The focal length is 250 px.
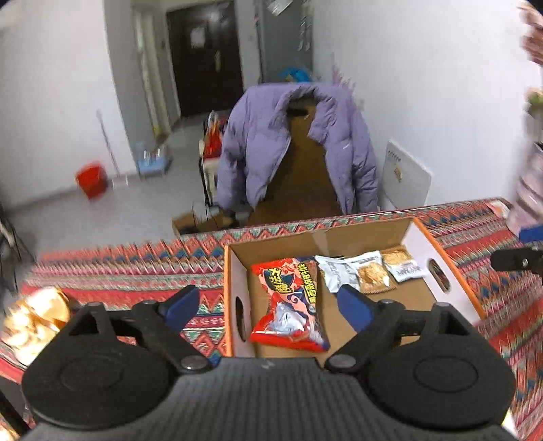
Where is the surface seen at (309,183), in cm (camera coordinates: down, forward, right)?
(-18.9, 111.4, 17.8)

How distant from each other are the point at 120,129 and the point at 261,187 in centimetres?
191.4

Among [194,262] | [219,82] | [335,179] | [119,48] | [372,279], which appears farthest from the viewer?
[219,82]

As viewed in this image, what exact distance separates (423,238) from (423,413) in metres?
0.407

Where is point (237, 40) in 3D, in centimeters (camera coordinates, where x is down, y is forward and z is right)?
(-311.6, 340.4, -54.4)

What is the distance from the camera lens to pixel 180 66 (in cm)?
352.9

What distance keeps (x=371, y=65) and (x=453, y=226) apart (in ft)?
4.211

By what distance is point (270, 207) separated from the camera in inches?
45.02

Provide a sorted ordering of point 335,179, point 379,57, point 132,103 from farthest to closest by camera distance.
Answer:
point 132,103, point 379,57, point 335,179

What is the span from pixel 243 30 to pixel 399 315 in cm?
460.7

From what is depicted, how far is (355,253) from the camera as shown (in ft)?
1.395

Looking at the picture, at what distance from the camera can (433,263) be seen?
1.135ft

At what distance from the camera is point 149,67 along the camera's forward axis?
9.213ft

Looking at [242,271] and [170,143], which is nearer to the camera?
[242,271]

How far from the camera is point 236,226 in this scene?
1.174 m

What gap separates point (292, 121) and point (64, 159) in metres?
2.656

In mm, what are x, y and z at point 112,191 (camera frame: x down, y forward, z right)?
(-368, 2291, -1649)

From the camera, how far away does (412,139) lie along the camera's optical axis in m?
1.067

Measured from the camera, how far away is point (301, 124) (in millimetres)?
969

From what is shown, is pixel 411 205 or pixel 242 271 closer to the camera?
pixel 242 271

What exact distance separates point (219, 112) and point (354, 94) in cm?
319.1

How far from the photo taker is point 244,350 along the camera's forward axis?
0.277 m

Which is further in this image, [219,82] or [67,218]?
[219,82]
